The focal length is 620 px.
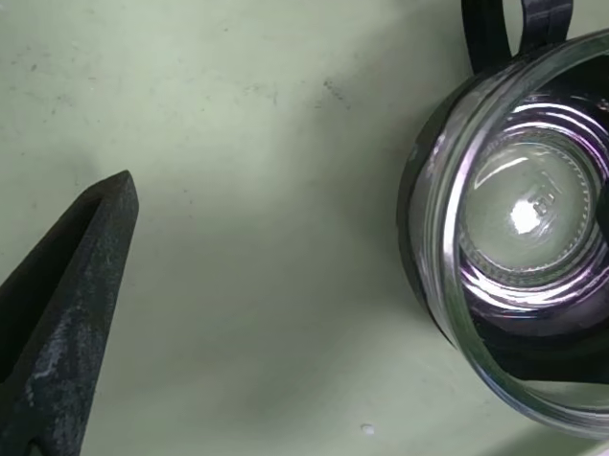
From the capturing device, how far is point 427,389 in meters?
0.164

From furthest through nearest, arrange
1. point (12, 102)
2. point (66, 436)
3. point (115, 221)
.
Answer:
point (12, 102) > point (115, 221) > point (66, 436)

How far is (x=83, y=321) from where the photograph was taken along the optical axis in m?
0.092

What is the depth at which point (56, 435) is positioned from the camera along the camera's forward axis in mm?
82

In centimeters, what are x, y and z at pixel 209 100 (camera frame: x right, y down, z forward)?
(-2.3, -3.1, 14.9)

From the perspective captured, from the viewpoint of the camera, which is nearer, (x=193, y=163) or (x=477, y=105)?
(x=477, y=105)

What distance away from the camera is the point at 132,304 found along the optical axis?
0.506 ft

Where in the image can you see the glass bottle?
[530,206]

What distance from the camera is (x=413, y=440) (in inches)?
6.52

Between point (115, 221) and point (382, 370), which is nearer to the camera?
point (115, 221)

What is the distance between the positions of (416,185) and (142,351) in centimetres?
8.0

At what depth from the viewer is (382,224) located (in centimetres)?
15.7

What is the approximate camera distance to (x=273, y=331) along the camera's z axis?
158 mm

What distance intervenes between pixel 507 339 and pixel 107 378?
0.324 feet

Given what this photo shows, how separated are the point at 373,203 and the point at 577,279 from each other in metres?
0.056

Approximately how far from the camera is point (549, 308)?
0.510ft

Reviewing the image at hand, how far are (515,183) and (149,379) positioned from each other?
4.17 inches

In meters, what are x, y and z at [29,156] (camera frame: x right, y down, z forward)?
(-0.065, -0.017, 0.148)
